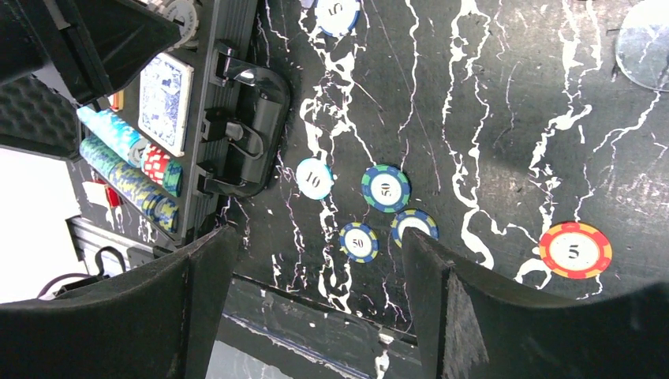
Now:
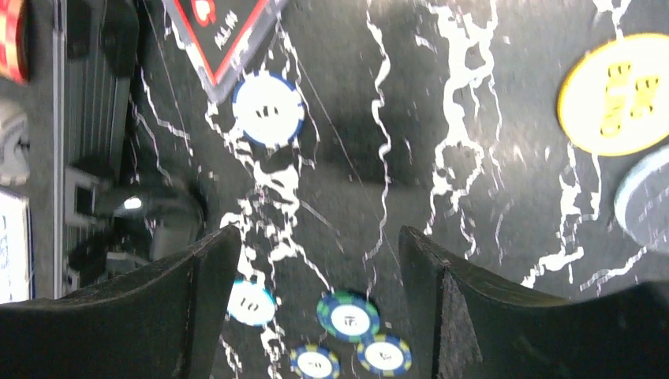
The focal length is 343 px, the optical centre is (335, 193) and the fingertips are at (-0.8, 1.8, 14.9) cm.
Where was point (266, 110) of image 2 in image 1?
[335, 8]
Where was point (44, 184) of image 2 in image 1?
[203, 53]
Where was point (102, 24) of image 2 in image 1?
out of view
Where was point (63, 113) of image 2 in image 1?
[218, 5]
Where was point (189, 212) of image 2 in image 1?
[281, 89]
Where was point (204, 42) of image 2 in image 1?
out of view
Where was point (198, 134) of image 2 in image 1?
[293, 36]
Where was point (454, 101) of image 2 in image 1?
out of view
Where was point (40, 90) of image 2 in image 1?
out of view
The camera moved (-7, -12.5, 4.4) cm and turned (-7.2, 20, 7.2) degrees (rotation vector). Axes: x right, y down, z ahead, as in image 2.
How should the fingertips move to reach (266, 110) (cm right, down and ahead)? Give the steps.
Same point in image 1: (335, 8)
Lens distortion: small
Corrected for the turn = (335, 8) rotated by (7.2, -20, -7.2) degrees = (173, -61)
Shift in y = -61 - 110 = -171 px
Pixels from centre = -61 - 193 = -254 px
Depth = (focal length * move down - pixels from centre * move ahead) / shift = (343 * (-12.5) - (-254) * 4.4) / (-171) = (-4287.5 - (-1117.6)) / (-171) = -3169.9 / (-171) = 18.5 cm
Right of the camera = (x - centre x) * depth / focal length = (266 - 335) * 18.5 / 343 = -3.7 cm
Down from the camera = (y - centre y) * depth / focal length = (110 - 193) * 18.5 / 343 = -4.5 cm
Offset = (right, down, depth) - fingertips = (-3.7, -4.5, 18.5) - (-0.8, 1.8, 14.9) = (-2.9, -6.3, 3.6) cm
Is that point where the fingertips would close? no
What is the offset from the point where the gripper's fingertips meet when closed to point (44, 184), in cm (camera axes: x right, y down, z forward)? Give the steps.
Same point in image 1: (203, 53)
Lens distortion: small
Corrected for the turn = (203, 53) rotated by (7.2, -20, -7.2) degrees = (-9, -13)
Shift in y = -13 - 184 = -197 px
Pixels from centre = -13 - 193 = -206 px
Depth = (focal length * move down - pixels from centre * move ahead) / shift = (343 * (-12.5) - (-206) * 4.4) / (-197) = (-4287.5 - (-906.4)) / (-197) = -3381.1 / (-197) = 17.2 cm
Right of the camera: about -14.8 cm
Down from the camera: about -0.4 cm
Offset = (right, down, depth) - fingertips = (-14.8, -0.4, 17.2) - (-0.8, 1.8, 14.9) = (-14.0, -2.2, 2.3) cm
Is that point where the fingertips would close? no
